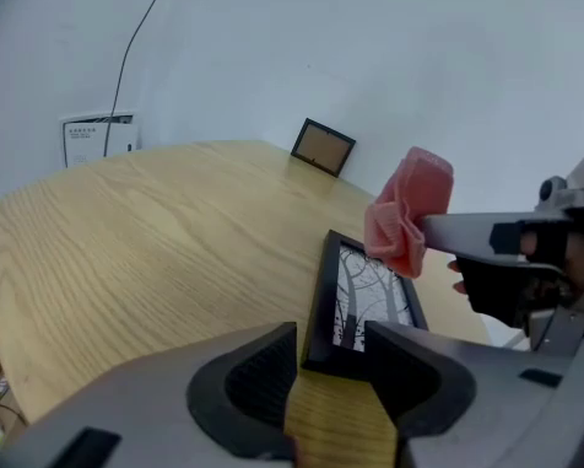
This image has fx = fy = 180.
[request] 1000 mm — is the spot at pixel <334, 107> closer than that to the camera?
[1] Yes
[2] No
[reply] 1
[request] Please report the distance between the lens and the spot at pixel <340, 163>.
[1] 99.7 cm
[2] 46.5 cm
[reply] 2
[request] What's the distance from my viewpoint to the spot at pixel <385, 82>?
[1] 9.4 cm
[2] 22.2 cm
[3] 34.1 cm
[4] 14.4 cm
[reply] 3
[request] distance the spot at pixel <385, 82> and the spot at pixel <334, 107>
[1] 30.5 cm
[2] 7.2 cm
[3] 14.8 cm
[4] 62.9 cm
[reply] 3
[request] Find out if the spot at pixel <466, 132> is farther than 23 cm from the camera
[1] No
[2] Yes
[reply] 2
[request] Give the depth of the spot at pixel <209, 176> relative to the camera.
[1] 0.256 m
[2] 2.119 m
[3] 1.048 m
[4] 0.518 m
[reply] 1
